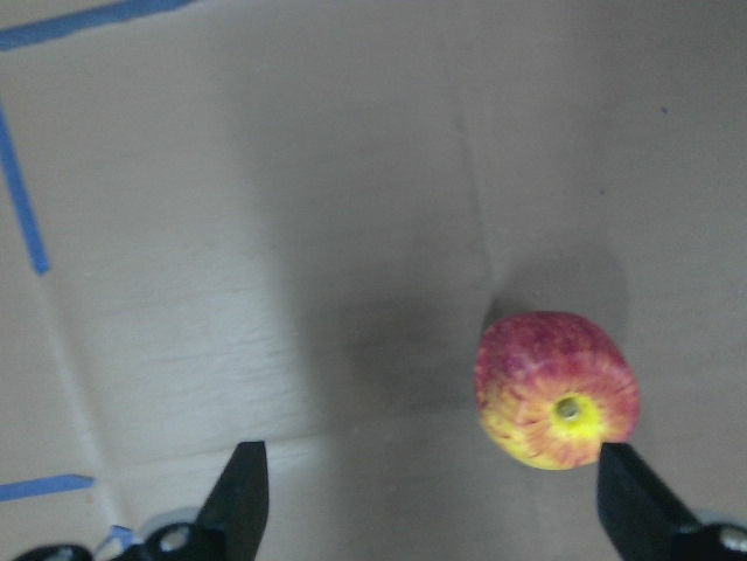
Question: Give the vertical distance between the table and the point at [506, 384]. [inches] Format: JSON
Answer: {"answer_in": 2.3}

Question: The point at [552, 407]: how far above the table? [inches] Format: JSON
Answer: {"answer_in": 2.5}

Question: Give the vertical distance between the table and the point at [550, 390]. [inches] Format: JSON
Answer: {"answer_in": 2.5}

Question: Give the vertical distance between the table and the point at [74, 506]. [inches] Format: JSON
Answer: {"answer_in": 0.0}

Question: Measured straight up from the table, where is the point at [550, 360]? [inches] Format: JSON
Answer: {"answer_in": 2.4}

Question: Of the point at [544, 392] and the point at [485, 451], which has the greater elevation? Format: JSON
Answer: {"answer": "point at [544, 392]"}

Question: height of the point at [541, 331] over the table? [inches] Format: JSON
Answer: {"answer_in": 2.1}

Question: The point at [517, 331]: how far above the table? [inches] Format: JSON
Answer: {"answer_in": 1.9}

